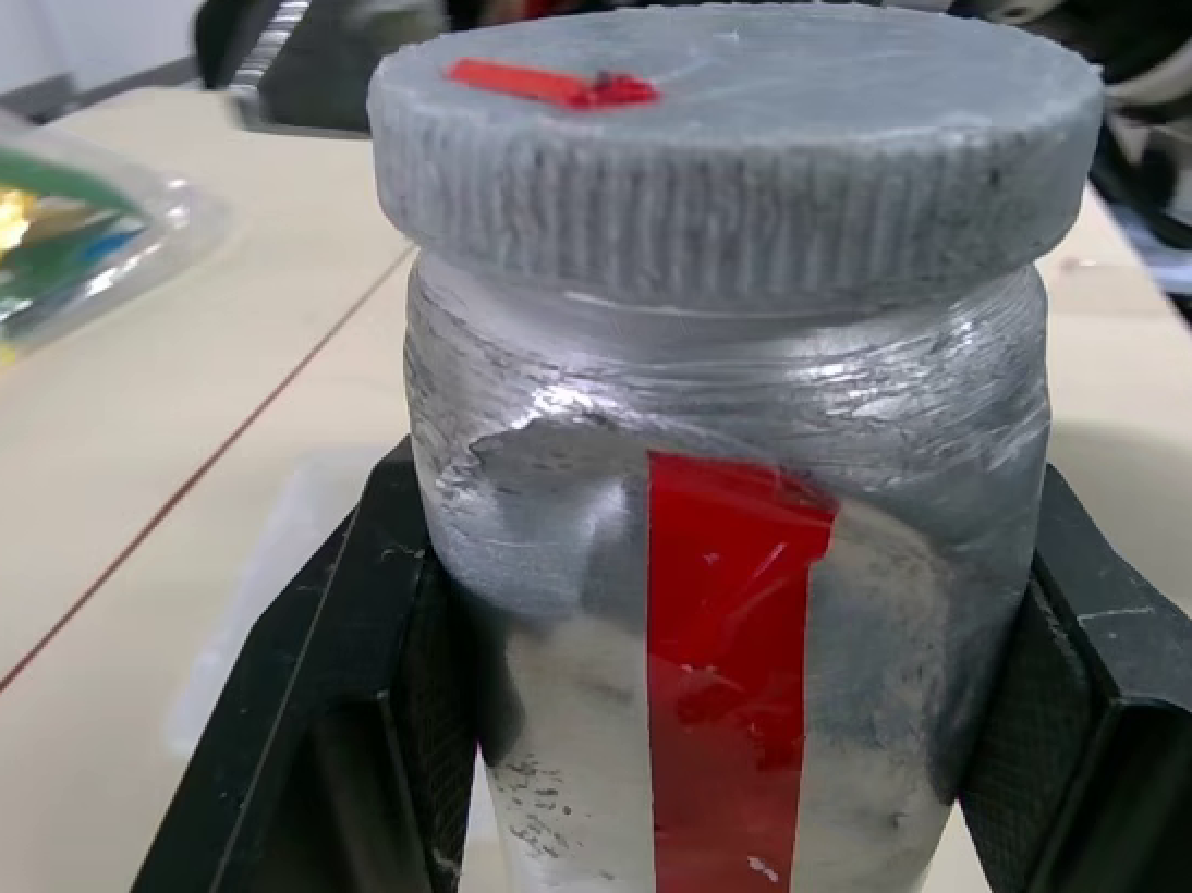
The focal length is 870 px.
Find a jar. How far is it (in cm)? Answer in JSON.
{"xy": [726, 386], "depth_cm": 5.4}
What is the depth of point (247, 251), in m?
0.448
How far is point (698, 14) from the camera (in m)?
0.079
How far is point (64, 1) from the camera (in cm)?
78.3
